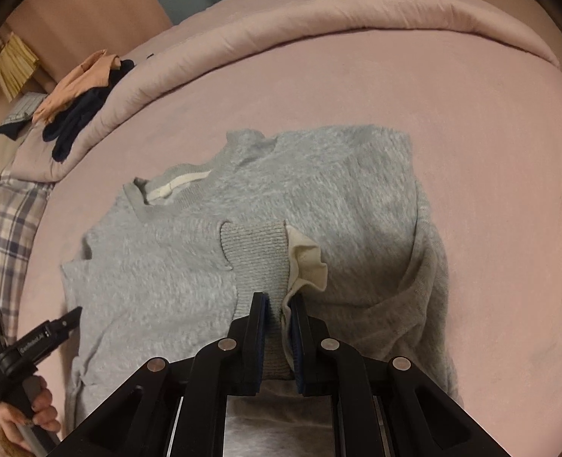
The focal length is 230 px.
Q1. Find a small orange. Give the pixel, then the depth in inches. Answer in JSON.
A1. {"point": null, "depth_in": null}

Q2. what depth is the grey sweatshirt at pixel x=317, y=193 at
In inches, please. Answer in JSON.
A2. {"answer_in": 5.5}

Q3. Depth to point x=112, y=174, please. In inches, please. Answer in JSON.
A3. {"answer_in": 12.3}

